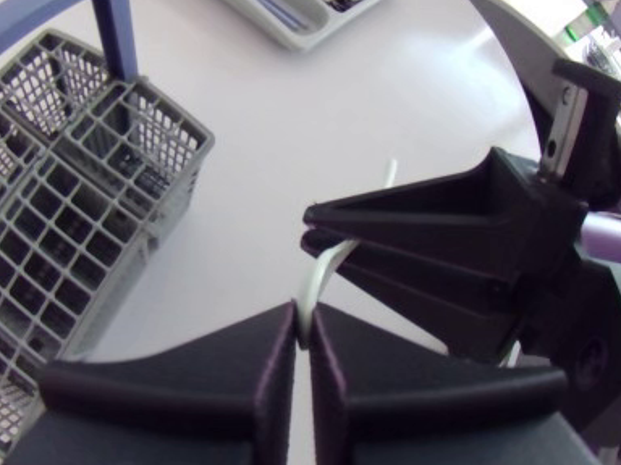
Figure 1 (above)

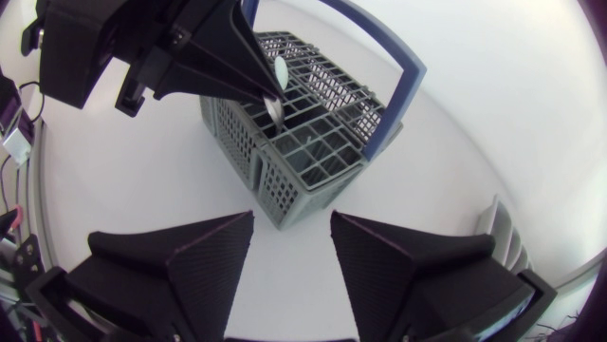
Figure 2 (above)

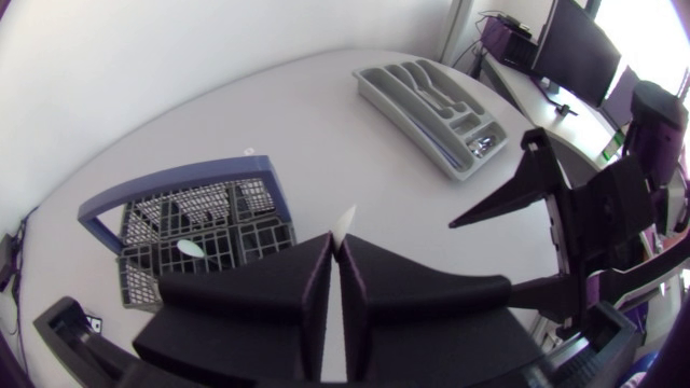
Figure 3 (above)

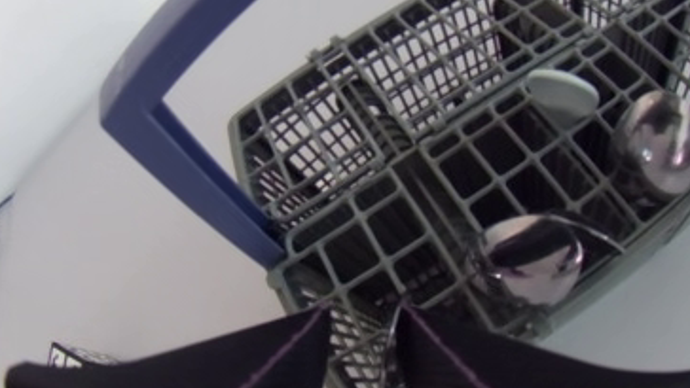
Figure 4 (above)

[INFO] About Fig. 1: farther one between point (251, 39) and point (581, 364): Point (251, 39).
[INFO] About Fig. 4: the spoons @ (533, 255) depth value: 105 mm.
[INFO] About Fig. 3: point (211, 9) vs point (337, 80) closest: Point (211, 9).
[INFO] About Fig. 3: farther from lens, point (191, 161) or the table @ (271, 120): The table @ (271, 120).
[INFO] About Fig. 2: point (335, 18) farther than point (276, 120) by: 473 mm.
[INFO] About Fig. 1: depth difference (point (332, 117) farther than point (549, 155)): 265 mm.
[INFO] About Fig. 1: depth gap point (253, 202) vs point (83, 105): 158 mm.
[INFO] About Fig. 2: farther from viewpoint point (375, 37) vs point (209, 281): Point (375, 37).
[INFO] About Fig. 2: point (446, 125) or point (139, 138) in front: Point (139, 138).
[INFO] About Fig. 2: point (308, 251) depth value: 237 mm.
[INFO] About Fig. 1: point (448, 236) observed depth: 114 mm.
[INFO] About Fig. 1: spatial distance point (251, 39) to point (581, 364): 409 mm.
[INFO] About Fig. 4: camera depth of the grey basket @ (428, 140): 144 mm.
